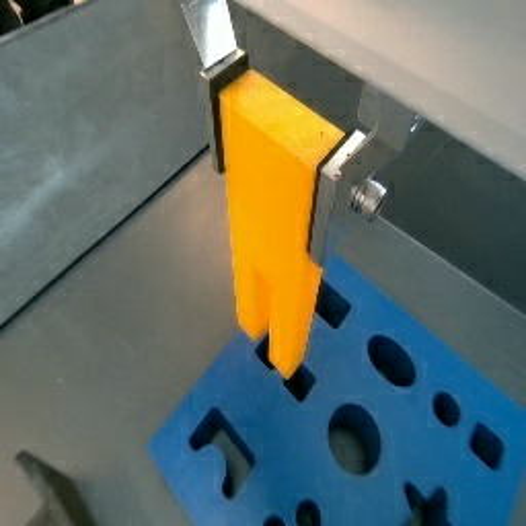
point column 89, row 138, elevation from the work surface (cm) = 6.3
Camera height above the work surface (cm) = 31.8
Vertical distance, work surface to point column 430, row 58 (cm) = 28.5
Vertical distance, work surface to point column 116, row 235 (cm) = 0.0
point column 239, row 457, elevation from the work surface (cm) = 0.0
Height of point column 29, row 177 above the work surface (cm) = 6.5
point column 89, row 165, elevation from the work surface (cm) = 4.9
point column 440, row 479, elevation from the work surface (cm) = 5.0
